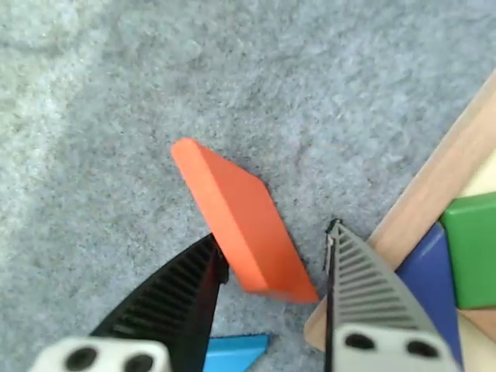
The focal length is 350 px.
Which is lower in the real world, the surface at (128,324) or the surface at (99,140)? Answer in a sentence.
It's the surface at (99,140).
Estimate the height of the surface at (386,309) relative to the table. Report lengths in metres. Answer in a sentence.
Its height is 0.039 meters.
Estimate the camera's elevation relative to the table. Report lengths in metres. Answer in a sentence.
It's 0.113 meters up.
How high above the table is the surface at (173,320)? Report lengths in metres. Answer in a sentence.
Its height is 0.044 meters.
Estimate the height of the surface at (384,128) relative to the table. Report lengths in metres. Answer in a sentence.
It's 0.000 meters up.
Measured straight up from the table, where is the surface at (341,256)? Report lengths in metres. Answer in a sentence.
Its height is 0.019 meters.
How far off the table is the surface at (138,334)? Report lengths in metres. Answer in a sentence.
It's 0.051 meters up.
